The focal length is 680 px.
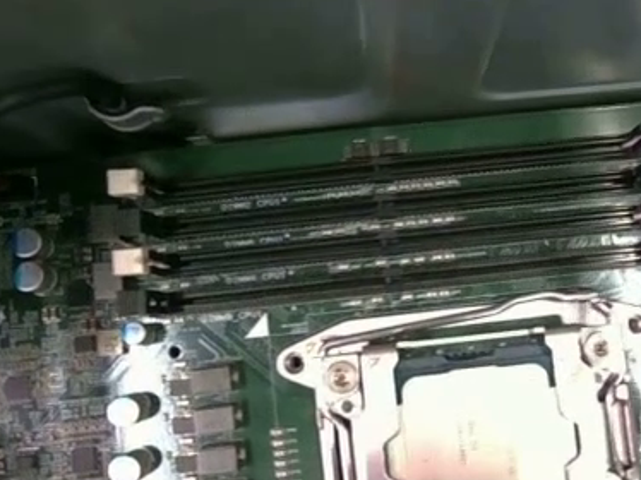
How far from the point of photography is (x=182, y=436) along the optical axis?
185 mm

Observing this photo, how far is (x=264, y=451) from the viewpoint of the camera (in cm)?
18.3

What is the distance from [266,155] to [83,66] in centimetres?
5.5

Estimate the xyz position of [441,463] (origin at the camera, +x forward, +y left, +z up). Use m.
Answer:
(0.170, -0.031, -0.058)

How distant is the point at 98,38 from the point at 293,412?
10.2cm

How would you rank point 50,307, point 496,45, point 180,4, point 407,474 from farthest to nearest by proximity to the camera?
point 50,307, point 407,474, point 496,45, point 180,4

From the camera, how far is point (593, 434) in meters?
0.17

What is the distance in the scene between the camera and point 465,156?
187 millimetres

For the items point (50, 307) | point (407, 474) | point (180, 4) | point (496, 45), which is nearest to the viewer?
point (180, 4)

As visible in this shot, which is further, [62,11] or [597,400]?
[597,400]

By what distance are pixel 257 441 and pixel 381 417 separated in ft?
0.11

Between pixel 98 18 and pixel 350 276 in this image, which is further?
pixel 350 276

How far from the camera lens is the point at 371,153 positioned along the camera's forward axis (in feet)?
0.62

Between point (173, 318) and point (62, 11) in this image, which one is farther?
point (173, 318)

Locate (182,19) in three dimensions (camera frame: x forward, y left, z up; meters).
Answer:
(0.137, 0.026, 0.042)

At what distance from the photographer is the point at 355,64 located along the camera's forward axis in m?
0.16

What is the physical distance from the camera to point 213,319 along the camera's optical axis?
0.19 meters

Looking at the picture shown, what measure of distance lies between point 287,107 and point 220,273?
48 mm

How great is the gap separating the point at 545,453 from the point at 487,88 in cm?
9.7

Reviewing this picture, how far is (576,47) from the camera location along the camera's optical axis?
15.4 cm

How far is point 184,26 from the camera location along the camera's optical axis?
139 millimetres

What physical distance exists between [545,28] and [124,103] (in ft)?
0.34

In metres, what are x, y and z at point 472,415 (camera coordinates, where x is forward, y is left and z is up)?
(0.171, -0.039, -0.045)
